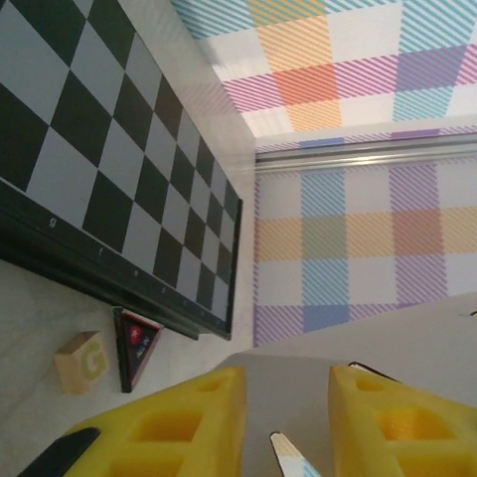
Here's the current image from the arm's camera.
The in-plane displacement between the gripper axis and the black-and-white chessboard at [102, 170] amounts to 0.11 m to the left and 0.01 m up.
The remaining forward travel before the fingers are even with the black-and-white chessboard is 0.17 m.
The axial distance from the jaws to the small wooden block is 0.12 m.
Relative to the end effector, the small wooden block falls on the left.
